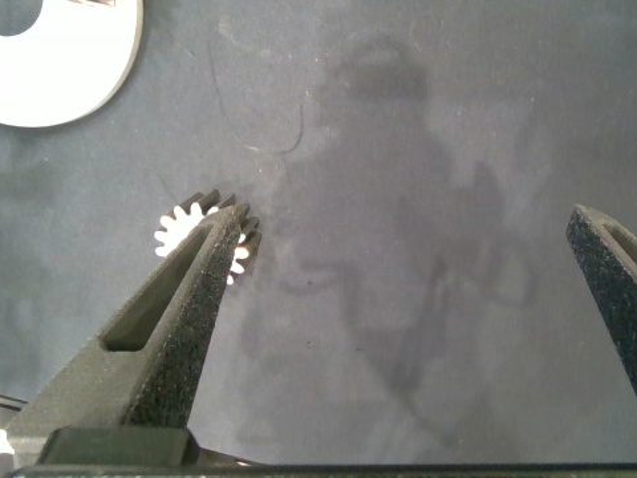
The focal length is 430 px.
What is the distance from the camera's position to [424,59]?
219 mm

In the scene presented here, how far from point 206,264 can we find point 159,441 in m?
0.05

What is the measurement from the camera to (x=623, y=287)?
0.09m

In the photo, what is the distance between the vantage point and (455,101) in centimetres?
22.3

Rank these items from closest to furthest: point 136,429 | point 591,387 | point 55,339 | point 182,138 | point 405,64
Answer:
point 136,429 → point 405,64 → point 182,138 → point 591,387 → point 55,339

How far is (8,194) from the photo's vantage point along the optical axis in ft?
0.90

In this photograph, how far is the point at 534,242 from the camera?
9.58 inches

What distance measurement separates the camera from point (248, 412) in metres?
0.31

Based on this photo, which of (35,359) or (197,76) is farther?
(35,359)

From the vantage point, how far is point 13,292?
0.979ft

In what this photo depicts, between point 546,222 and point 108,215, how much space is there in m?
0.26

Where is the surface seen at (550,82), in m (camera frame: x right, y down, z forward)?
(0.122, -0.082, 0.214)

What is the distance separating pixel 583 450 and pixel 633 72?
0.838 feet

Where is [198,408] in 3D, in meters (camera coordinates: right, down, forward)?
(-0.084, 0.120, 0.314)

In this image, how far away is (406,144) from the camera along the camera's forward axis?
0.23 metres

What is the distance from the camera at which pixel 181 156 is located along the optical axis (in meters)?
0.25

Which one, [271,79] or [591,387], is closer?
[271,79]

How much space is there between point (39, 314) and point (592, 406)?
1.238 feet

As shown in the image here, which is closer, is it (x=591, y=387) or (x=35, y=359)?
(x=591, y=387)

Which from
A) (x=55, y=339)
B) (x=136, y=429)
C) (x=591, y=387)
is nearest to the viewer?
(x=136, y=429)

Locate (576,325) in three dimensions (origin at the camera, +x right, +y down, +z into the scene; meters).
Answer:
(0.165, 0.056, 0.258)

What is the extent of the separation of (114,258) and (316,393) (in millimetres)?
157

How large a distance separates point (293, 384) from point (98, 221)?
0.16m
